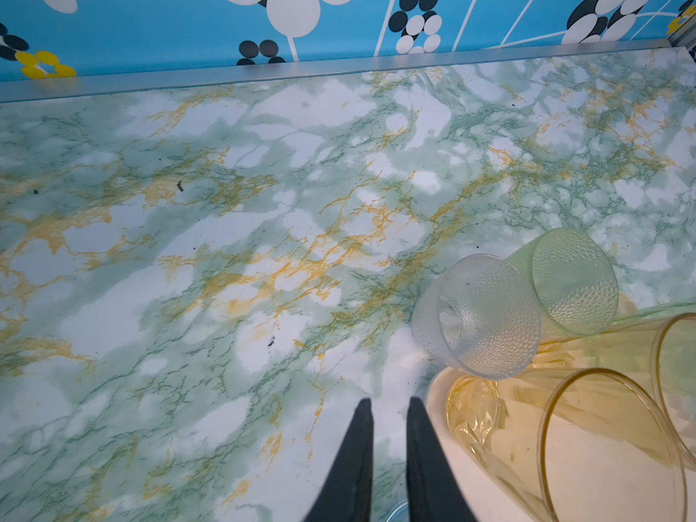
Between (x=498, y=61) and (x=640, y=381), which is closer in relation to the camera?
(x=640, y=381)

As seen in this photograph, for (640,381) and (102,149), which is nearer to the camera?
(640,381)

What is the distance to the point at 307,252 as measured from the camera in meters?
0.29

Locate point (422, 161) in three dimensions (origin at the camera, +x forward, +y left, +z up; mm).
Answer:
(334, -87, 108)

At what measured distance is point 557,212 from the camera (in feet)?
1.12

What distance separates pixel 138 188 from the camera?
28.8 cm

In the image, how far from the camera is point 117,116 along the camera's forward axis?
0.30 m

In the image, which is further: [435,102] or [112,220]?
[435,102]

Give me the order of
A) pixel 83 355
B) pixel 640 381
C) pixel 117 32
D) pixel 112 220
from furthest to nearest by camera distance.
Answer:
pixel 117 32 > pixel 112 220 > pixel 83 355 > pixel 640 381

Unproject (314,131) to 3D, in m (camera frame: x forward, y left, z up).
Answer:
(0.325, 0.034, 0.131)

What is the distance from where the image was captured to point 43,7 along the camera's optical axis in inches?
10.69

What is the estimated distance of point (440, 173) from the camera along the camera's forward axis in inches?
13.14

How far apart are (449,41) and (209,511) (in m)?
0.54

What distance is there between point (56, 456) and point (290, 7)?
0.40 metres

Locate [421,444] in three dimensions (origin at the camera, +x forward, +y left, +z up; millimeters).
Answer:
(74, -18, -41)

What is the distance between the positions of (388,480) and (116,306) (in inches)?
9.98

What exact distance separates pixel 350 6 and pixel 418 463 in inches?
15.79

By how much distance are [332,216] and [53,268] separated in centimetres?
22.1

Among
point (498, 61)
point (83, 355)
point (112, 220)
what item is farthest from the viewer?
point (498, 61)

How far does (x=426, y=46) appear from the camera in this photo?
1.304 ft

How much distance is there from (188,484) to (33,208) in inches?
9.28

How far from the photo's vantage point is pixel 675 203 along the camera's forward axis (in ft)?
1.21

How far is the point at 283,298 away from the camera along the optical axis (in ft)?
0.92
